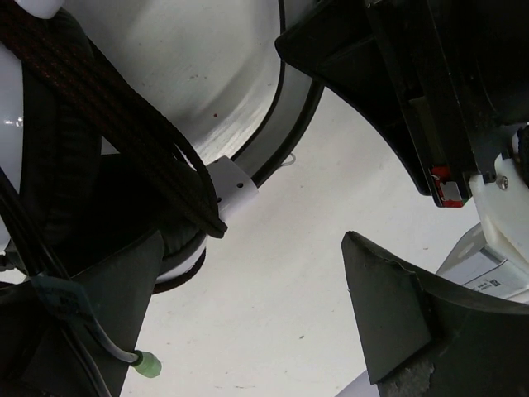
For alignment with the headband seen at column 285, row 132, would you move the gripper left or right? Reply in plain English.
From what I can see, right.
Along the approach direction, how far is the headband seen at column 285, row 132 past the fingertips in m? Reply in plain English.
The headband seen at column 285, row 132: 0.080 meters.
